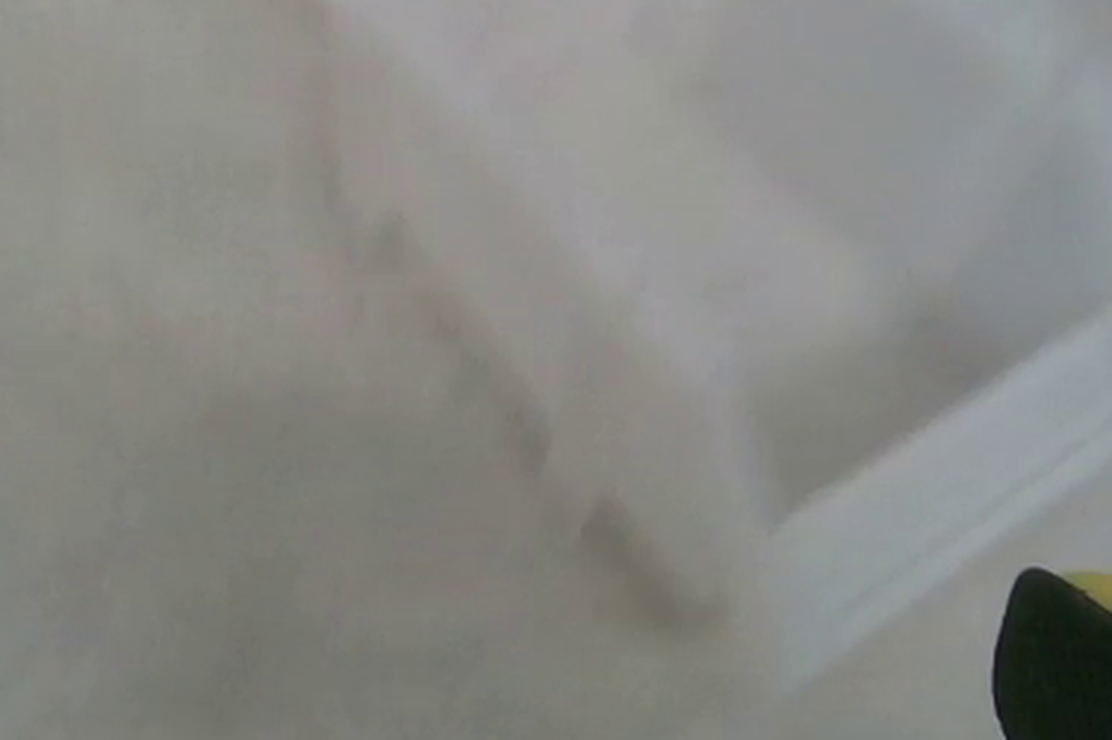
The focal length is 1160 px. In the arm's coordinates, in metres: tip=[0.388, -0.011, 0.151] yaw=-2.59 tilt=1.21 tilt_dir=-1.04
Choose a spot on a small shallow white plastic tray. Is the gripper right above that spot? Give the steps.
Small shallow white plastic tray: at (789, 210)
Where the gripper would land: below the picture
Error right in the picture ≈ 0.103 m
Error up in the picture ≈ 0.171 m
Picture right, in the arm's axes = (cos(yaw), sin(yaw)) = (cos(-2.59), sin(-2.59)) = (-0.852, -0.524)
Picture up, in the arm's axes = (-sin(yaw), cos(yaw)) = (0.524, -0.852)
Move = error right × picture right + error up × picture up = 0.103 × (-0.852, -0.524) + 0.171 × (0.524, -0.852) = (0.002, -0.200) m
New position = tip + move = (0.388, -0.011) + (0.002, -0.200) = (0.390, -0.211) m
Length of the move = √(0.002² + (-0.200)²) = 0.200 m
Lined up (within 0.02 m)? 0.200 ≥ 0.02, so no
